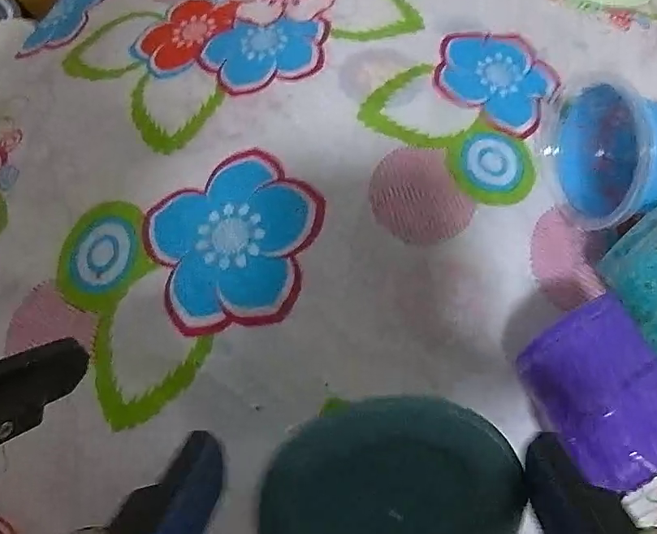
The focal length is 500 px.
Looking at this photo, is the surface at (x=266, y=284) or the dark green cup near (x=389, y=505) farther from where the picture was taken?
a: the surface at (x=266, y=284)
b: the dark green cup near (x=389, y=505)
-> a: the surface at (x=266, y=284)
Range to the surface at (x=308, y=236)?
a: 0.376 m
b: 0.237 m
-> b: 0.237 m
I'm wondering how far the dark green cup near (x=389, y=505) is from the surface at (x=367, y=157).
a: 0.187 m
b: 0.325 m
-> a: 0.187 m
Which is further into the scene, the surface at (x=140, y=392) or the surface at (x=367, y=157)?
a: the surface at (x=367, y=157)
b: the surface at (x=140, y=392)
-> a: the surface at (x=367, y=157)
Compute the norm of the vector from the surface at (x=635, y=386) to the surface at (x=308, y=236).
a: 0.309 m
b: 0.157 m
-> b: 0.157 m
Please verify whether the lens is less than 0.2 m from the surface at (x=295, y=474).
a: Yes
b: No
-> a: Yes
